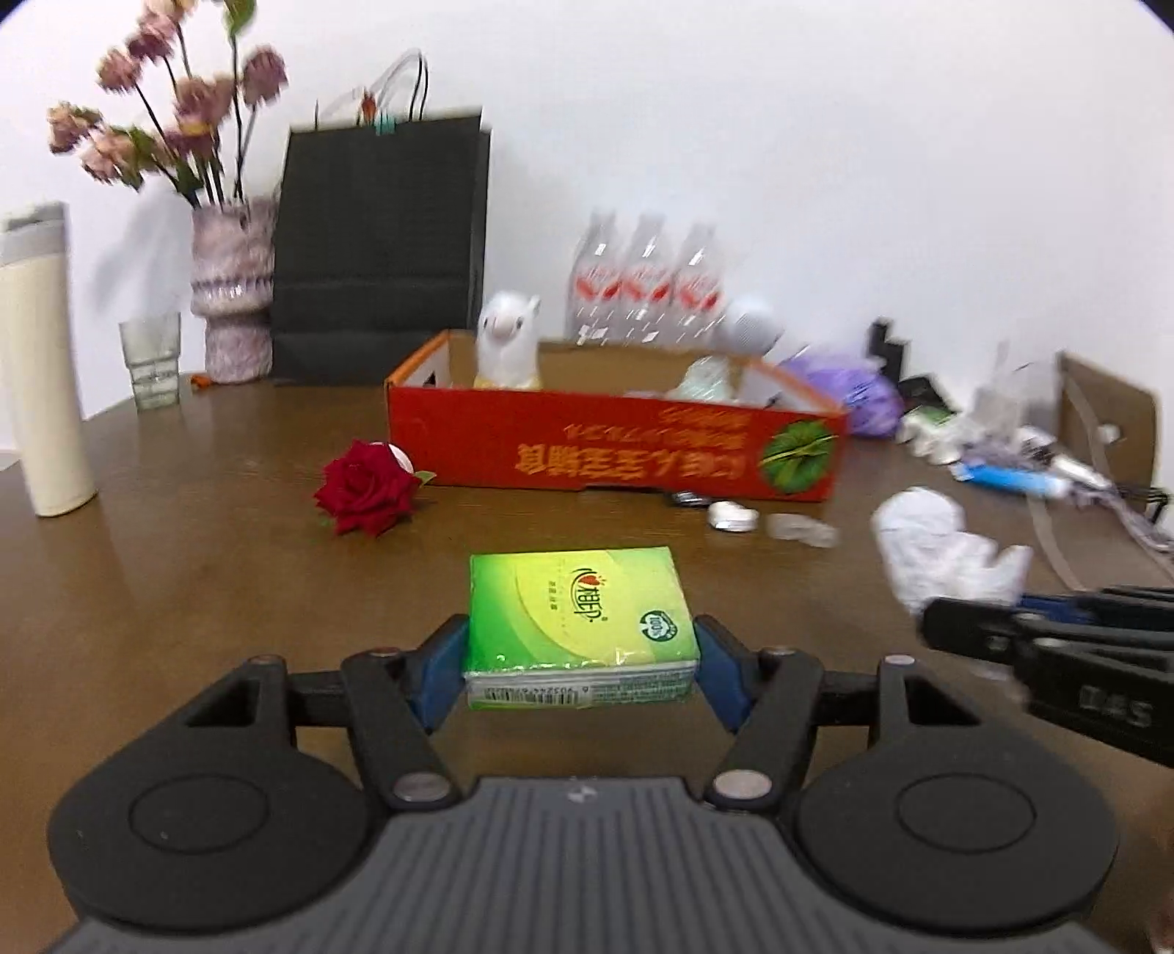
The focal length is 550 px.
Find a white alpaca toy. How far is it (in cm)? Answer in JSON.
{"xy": [506, 340], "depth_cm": 42.0}
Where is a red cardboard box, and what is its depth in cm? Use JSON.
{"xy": [616, 450], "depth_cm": 35.5}
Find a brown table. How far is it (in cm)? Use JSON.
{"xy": [184, 588], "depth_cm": 22.5}
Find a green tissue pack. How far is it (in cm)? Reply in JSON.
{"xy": [580, 624], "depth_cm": 13.7}
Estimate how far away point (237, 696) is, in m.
0.078
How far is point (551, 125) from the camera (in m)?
0.582
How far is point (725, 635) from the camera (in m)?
0.129
